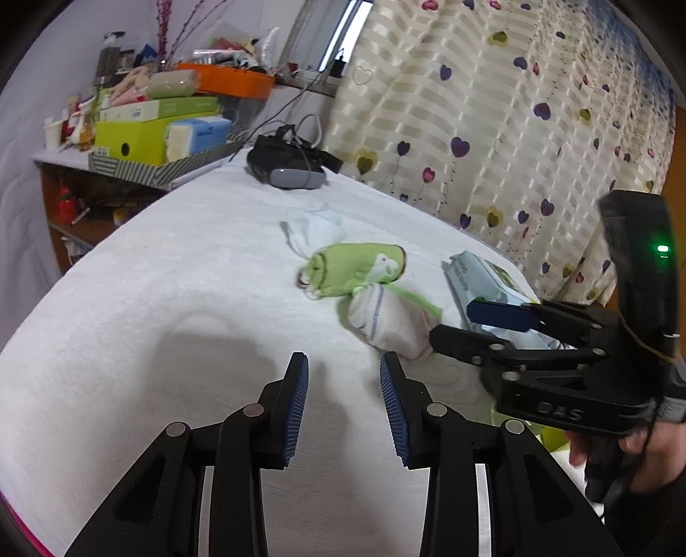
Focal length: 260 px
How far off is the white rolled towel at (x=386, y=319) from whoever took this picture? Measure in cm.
20.8 centimeters
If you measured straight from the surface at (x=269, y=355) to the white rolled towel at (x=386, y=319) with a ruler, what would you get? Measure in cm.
9.5 centimeters
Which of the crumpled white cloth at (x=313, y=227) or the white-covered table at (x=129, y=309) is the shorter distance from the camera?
the white-covered table
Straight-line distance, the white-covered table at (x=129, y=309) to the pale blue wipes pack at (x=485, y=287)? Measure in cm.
38.0 centimeters
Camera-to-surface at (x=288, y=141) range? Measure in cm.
39.9 centimeters
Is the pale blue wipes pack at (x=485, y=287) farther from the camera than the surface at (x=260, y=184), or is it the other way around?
the surface at (x=260, y=184)
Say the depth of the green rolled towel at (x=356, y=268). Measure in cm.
24.2 centimeters
